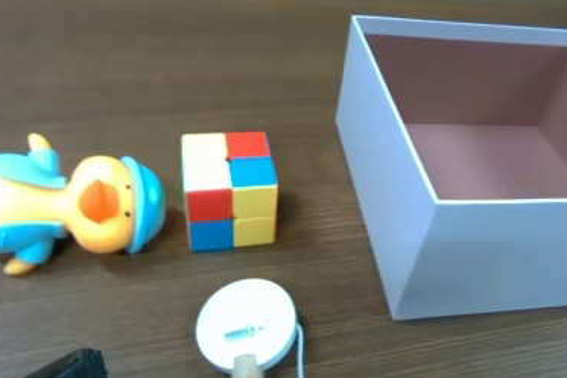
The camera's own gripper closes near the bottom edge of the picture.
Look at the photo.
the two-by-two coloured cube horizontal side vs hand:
left
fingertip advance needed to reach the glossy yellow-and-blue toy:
0.148 meters
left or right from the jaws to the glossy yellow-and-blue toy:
left
